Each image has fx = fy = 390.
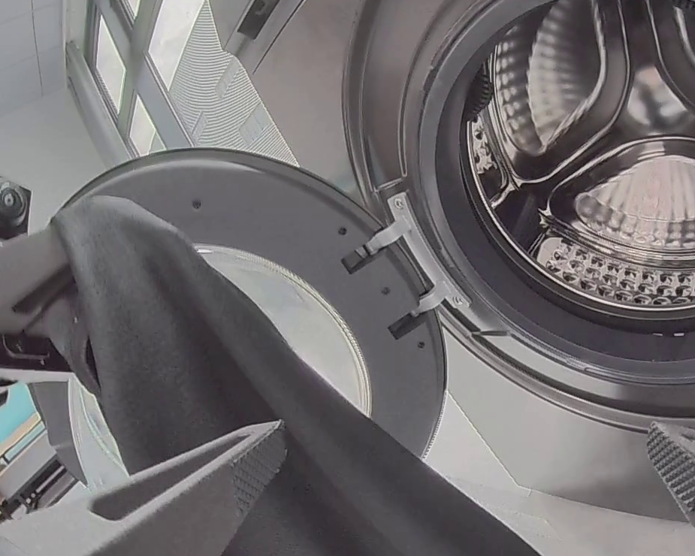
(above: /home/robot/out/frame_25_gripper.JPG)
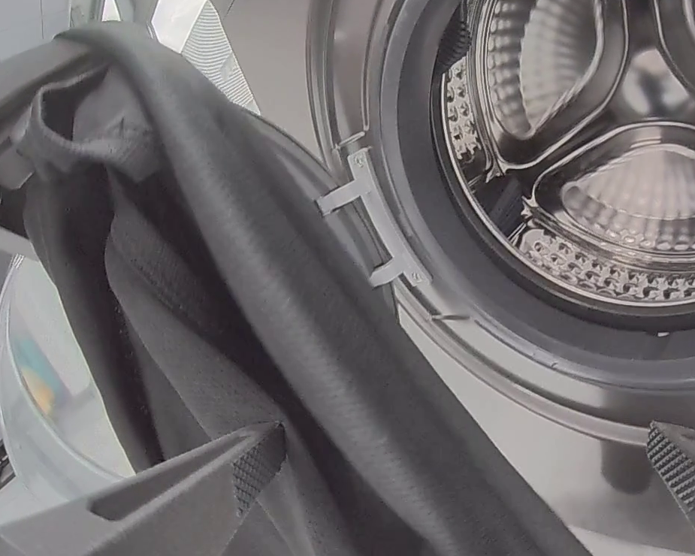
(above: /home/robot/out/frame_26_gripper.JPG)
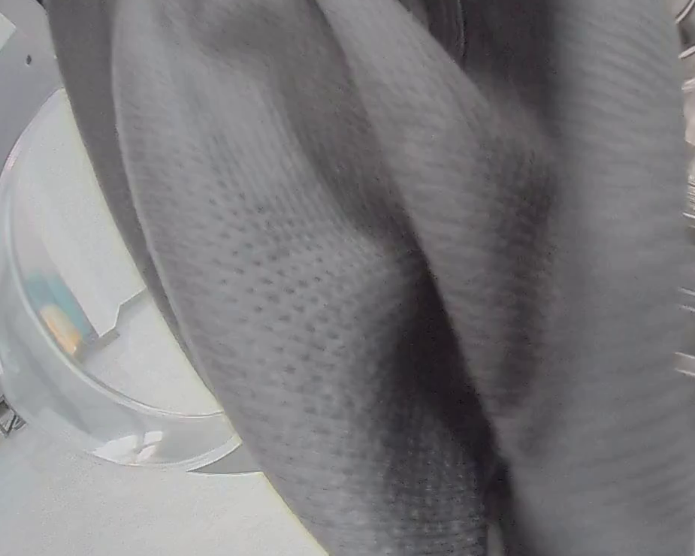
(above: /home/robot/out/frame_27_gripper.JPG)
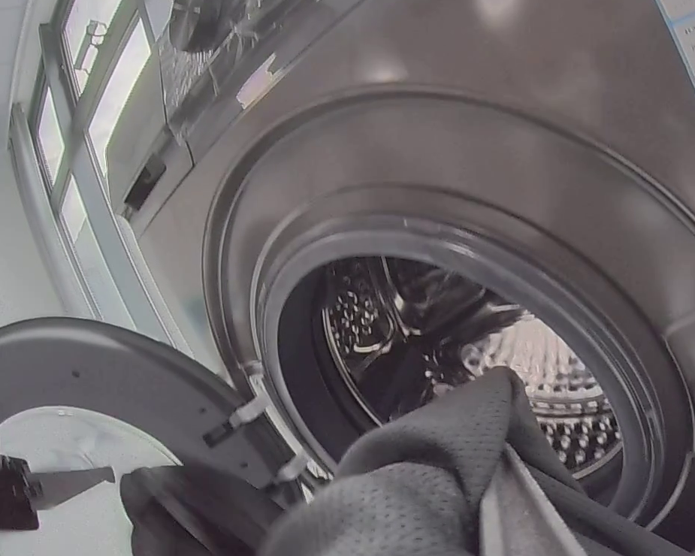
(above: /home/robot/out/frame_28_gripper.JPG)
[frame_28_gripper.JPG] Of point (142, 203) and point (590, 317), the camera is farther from point (142, 203).
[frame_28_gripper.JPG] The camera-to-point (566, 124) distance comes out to 13 cm.
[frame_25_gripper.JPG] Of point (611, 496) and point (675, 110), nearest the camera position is point (675, 110).
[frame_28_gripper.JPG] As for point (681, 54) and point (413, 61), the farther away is point (413, 61).
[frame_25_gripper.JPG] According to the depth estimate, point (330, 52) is 30 cm from the camera.
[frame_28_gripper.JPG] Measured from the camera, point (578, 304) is 17 cm away.
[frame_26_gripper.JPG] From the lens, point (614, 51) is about 32 cm away.
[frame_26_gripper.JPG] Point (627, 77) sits 33 cm from the camera.
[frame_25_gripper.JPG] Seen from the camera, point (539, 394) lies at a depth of 37 cm.
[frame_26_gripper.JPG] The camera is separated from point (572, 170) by 46 cm.
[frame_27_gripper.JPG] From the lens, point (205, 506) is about 76 cm away.
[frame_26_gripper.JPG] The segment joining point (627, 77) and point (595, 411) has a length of 37 cm.
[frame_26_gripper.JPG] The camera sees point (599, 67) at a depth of 35 cm.
